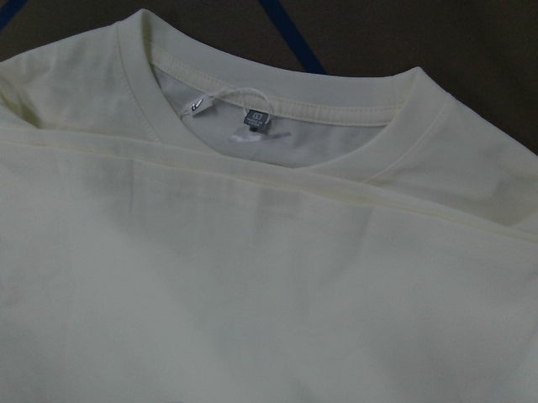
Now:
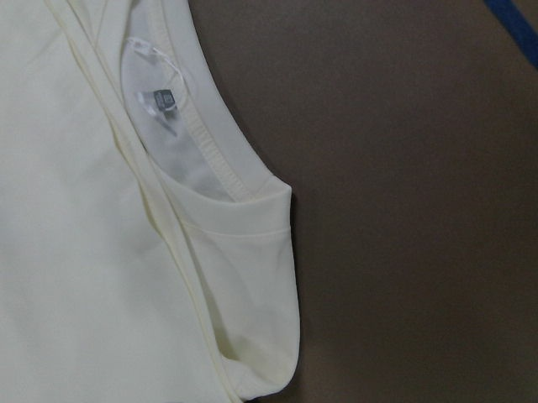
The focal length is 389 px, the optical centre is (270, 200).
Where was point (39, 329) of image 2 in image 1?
out of view
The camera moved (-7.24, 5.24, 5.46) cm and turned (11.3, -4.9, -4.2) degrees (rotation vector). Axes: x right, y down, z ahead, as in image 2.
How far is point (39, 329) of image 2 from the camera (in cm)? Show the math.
Match in image 1: out of view, so can't triangulate
Estimated depth: about 27.0 cm
